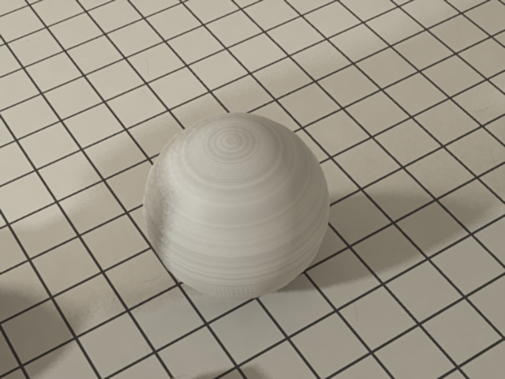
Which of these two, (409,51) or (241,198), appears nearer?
(241,198)

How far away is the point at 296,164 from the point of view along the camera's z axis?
1.052 ft

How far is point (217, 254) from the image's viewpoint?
31.4 centimetres

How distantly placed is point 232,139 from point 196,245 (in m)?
0.037

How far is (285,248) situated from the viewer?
31.8cm

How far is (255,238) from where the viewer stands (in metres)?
0.312

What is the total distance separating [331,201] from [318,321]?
0.058 m

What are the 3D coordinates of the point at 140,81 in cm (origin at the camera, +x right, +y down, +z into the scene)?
(-5.1, -5.0, 43.9)

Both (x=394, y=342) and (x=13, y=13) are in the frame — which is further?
(x=13, y=13)

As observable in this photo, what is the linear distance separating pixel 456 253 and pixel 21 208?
0.575 feet

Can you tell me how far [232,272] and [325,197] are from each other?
0.141ft

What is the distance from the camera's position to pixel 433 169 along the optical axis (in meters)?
0.396

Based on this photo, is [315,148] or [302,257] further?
[315,148]

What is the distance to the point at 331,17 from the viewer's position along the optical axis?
1.522 ft

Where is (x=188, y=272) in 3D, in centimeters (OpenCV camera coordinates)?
(-2.2, 2.8, 32.4)

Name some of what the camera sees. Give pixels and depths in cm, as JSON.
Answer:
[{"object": "ball", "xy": [236, 205], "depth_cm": 31.0}]

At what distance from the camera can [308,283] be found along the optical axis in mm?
360

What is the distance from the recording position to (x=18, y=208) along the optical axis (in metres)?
0.391
